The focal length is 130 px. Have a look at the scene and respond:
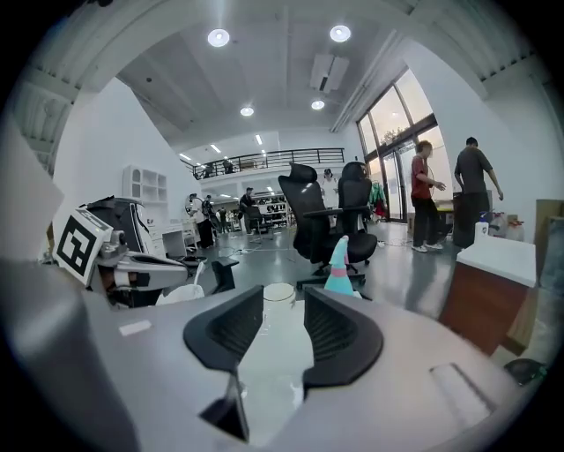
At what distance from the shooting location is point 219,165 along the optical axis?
19.494 ft

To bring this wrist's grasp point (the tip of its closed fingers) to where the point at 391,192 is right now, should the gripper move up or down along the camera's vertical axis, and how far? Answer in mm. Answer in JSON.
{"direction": "up", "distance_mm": 1011}

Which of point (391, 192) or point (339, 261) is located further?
point (391, 192)

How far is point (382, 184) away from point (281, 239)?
12.864ft

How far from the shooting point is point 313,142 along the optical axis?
568.2 cm

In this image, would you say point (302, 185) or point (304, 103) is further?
point (304, 103)

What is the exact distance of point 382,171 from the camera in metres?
3.74

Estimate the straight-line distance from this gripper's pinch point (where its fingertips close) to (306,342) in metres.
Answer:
0.25

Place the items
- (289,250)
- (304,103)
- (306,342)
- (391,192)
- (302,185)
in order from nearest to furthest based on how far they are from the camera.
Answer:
(306,342)
(302,185)
(289,250)
(391,192)
(304,103)

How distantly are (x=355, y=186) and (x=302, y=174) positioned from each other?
0.51 metres

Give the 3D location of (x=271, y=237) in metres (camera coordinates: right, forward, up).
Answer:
(-0.384, 3.803, -0.449)

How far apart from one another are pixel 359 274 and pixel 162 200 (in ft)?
11.84

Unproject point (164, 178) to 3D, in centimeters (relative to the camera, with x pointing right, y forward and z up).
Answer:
(-263.8, 222.8, 95.3)

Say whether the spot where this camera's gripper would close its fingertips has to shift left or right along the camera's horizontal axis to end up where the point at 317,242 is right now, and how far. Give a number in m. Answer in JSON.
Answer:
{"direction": "right", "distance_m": 0.202}

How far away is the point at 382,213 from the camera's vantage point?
382.5 centimetres

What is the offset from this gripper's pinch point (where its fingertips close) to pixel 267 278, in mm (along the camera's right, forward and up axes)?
(-195, 1336, -589)

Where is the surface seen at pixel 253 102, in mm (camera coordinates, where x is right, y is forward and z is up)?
(-1325, 4347, 4982)

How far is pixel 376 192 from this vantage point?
3.90 metres

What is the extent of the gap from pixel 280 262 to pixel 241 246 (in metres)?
1.55

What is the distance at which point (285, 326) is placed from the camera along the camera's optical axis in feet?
0.83

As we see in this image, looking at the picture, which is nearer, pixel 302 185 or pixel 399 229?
pixel 302 185

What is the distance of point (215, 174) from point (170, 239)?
4639 millimetres

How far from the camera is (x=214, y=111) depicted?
4.34m

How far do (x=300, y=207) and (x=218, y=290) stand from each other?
84.7 centimetres

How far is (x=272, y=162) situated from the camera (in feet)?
19.26

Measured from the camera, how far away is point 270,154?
5894 millimetres

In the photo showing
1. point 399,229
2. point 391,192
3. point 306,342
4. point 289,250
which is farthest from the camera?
point 391,192
